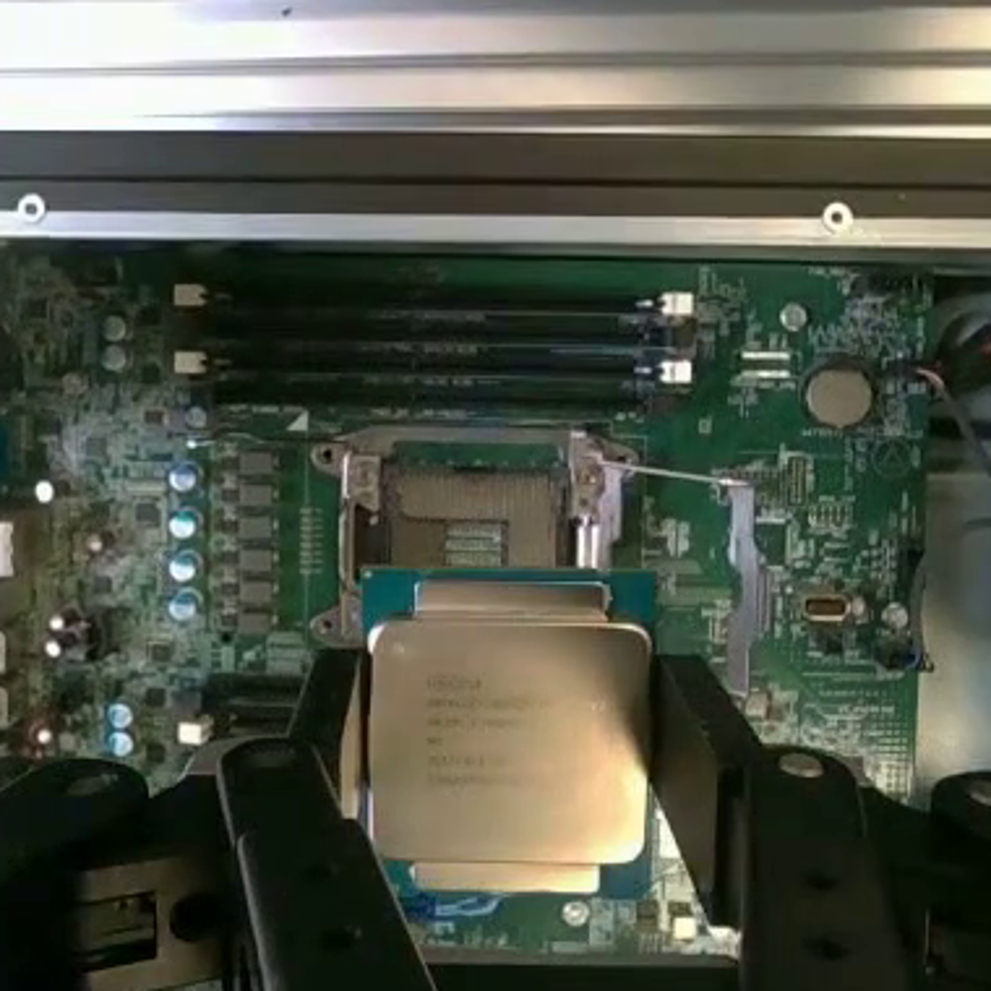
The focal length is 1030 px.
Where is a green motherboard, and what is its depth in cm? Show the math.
Position in the image: (168, 413)
Opposite edges: (18, 516), (922, 529)
Apparent size = sqrt((922 - 18)**2 + (529 - 516)**2) = 904 px
Real size ~ 28.7 cm
Distance = focal length * real size / apparent size = 1030 * 28.7 / 904 = 32.7 cm
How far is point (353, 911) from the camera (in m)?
0.078
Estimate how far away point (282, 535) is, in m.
0.331
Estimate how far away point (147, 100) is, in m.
0.341
